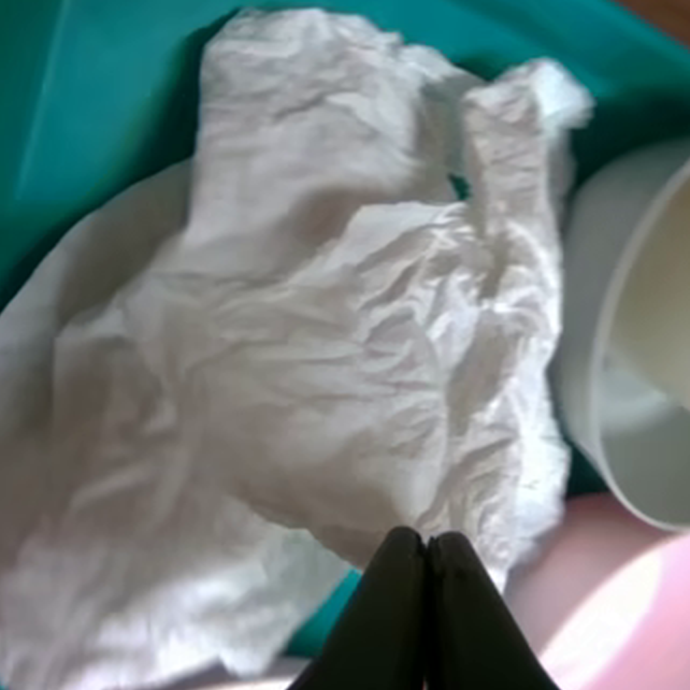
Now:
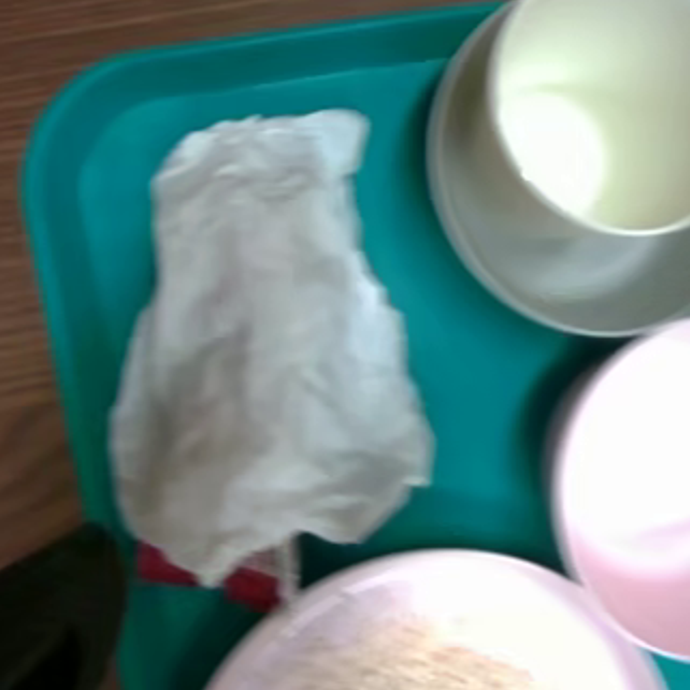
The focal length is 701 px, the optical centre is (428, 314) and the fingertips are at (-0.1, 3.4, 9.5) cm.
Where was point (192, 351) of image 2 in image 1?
[161, 347]
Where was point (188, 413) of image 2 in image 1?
[115, 435]
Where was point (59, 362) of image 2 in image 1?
out of view
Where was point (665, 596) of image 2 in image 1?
out of view
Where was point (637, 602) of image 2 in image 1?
out of view
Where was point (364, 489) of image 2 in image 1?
[292, 595]
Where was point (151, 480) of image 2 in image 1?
[3, 513]
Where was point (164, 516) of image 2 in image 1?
[4, 588]
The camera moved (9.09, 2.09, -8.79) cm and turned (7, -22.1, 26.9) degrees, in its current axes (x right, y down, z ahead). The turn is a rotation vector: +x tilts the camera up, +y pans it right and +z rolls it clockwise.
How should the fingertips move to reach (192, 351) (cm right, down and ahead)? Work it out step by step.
Same point in image 1: (161, 347)
Lens distortion: small
With the camera's turn undone = (161, 347) rotated by (-7, 22.1, -26.9) degrees = (493, 479)
Disparity in x = 493 - 192 = 301 px
Pixels from centre = 493 - 428 = 65 px
Depth = (focal length * move right - pixels from centre * move ahead) / disparity = (701 * 9.09 - 65 * (-8.79)) / 301 = (6372.09 - (-571.35)) / 301 = 6943.44 / 301 = 23.1 cm
Right of the camera = (x - centre x) * depth / focal length = (192 - 428) * 23.1 / 701 = -7.8 cm
Down from the camera = (y - centre y) * depth / focal length = (351 - 314) * 23.1 / 701 = 1.2 cm
Offset = (right, down, depth) - fingertips = (-7.8, 1.2, 23.1) - (-0.1, 3.4, 9.5) = (-7.7, -2.2, 13.6) cm
Between the fingers? no
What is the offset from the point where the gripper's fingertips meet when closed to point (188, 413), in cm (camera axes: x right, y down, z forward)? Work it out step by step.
Same point in image 1: (115, 435)
Lens distortion: small
With the camera's turn undone = (115, 435) rotated by (-7, 22.1, -26.9) degrees = (492, 576)
Disparity in x = 492 - 188 = 304 px
Pixels from centre = 492 - 428 = 64 px
Depth = (focal length * move right - pixels from centre * move ahead) / disparity = (701 * 9.09 - 64 * (-8.79)) / 304 = (6372.09 - (-562.56)) / 304 = 6934.65 / 304 = 22.8 cm
Right of the camera = (x - centre x) * depth / focal length = (188 - 428) * 22.8 / 701 = -7.8 cm
Down from the camera = (y - centre y) * depth / focal length = (413 - 314) * 22.8 / 701 = 3.2 cm
Offset = (right, down, depth) - fingertips = (-7.8, 3.2, 22.8) - (-0.1, 3.4, 9.5) = (-7.7, -0.2, 13.3) cm
Between the fingers? no
